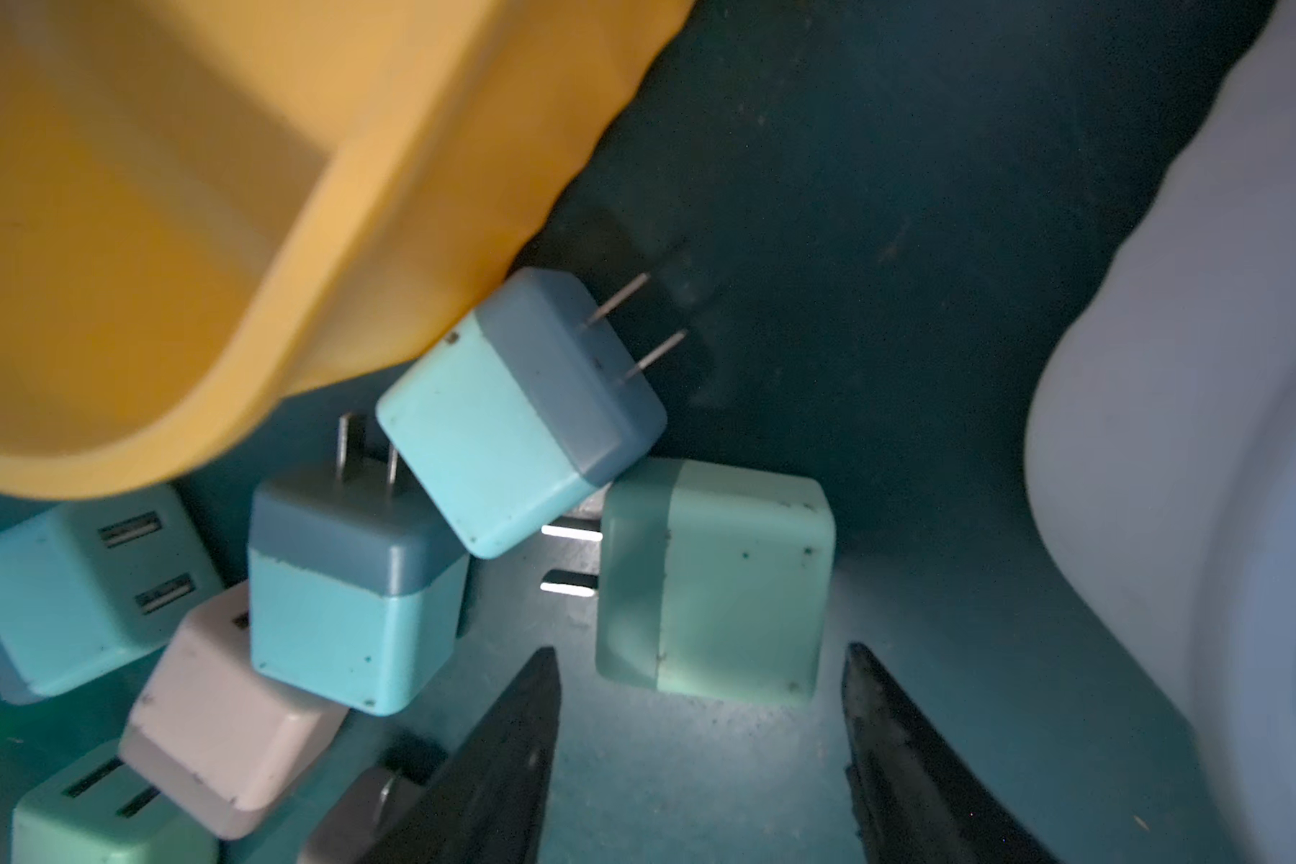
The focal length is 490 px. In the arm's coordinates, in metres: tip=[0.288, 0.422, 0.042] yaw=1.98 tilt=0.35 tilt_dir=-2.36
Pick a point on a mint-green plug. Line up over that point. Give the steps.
Mint-green plug: pixel (714, 585)
Where the gripper would land: (716, 686)
Gap right in the picture ~ -0.001 m
Gap up in the picture ~ 0.019 m
Picture right, in the arm's axes = (cos(yaw), sin(yaw)) = (cos(1.98), sin(1.98)) = (-0.398, 0.917)
Picture up, in the arm's axes = (-sin(yaw), cos(yaw)) = (-0.917, -0.398)
Move = gap right * picture right + gap up * picture up = -0.001 * (-0.398, 0.917) + 0.019 * (-0.917, -0.398) = (-0.017, -0.008) m
Target = tip + move = (0.288, 0.422) + (-0.017, -0.008) = (0.271, 0.414) m
Distance to move = sqrt((-0.017)**2 + (-0.008)**2) = 0.019 m
Lined up to begin with (within 0.02 m)? 0.019 < 0.02, so yes
